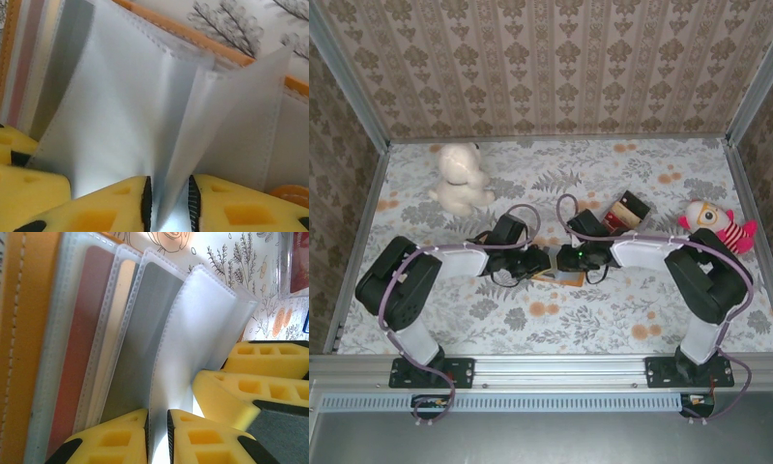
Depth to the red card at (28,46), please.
5 in.
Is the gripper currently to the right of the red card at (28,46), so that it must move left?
Yes.
